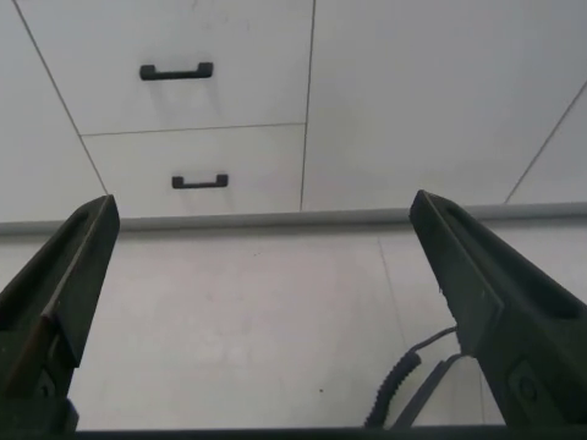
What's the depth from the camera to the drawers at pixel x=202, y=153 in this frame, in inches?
It's roughly 27.9 inches from the lens.
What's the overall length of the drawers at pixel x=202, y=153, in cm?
My estimate is 37.0 centimeters.
